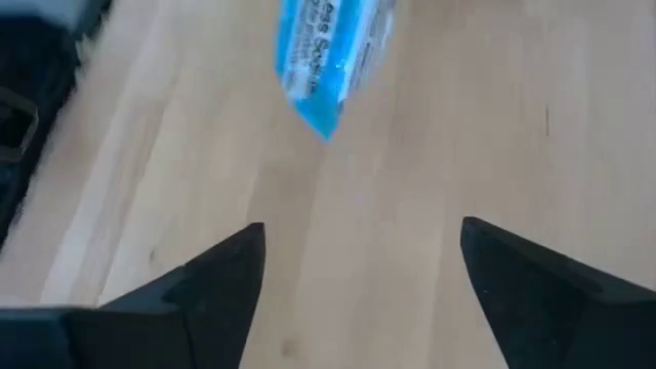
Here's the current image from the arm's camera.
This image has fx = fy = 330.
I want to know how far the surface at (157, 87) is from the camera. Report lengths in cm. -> 27.9 centimeters, roughly.
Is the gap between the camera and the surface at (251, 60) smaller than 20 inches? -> Yep
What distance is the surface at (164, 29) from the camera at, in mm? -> About 296 millimeters from the camera.
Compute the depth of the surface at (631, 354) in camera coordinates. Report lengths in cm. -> The surface at (631, 354) sits about 5.2 centimeters away.
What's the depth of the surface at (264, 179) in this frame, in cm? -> It's roughly 24.8 centimeters from the lens.
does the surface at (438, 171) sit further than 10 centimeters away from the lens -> Yep
